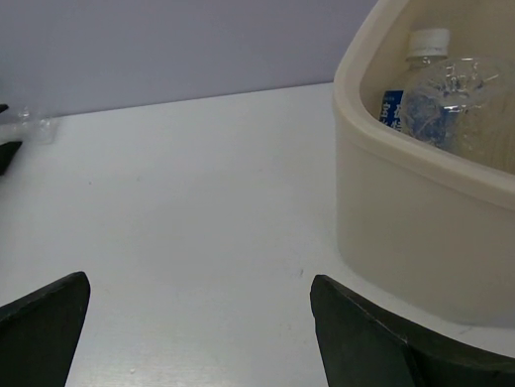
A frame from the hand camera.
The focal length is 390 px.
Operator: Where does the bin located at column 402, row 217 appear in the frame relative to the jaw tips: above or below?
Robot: above
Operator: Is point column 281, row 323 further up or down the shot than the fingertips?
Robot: down
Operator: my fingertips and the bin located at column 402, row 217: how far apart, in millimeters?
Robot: 193
